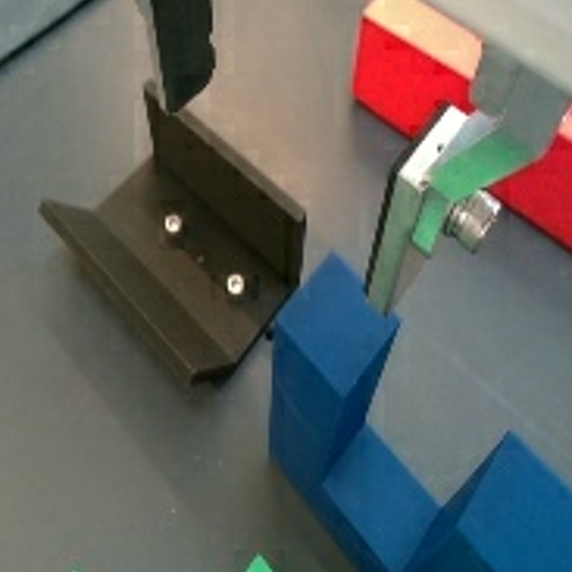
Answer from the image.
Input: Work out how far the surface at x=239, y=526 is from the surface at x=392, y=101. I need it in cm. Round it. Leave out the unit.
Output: 23
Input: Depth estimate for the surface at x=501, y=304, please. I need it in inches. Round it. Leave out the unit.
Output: 11
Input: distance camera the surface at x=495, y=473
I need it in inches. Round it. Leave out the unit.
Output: 6
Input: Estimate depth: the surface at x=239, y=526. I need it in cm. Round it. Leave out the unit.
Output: 23
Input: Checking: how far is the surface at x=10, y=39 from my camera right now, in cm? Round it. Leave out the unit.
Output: 36
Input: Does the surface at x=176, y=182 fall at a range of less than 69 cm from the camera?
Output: Yes.
